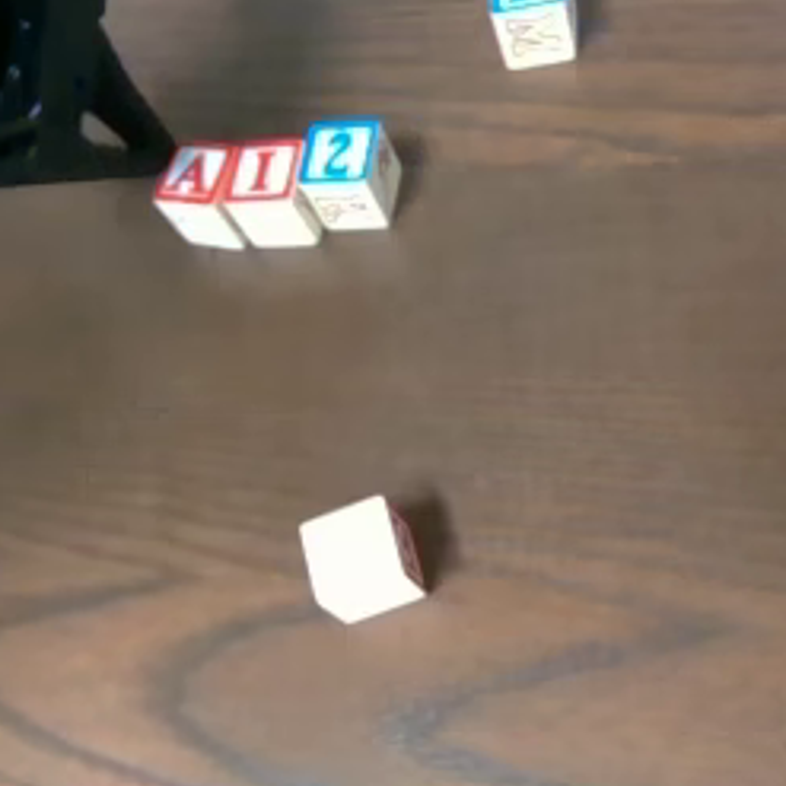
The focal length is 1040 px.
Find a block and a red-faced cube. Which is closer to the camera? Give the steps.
Block: pixel (357, 539), depth ≈ 34.1 cm
Red-faced cube: pixel (202, 163), depth ≈ 41.5 cm
Comparison: 34.1 < 41.5
Answer: block
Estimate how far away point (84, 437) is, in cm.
42.4
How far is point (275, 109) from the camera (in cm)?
45.6
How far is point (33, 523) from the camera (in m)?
0.42
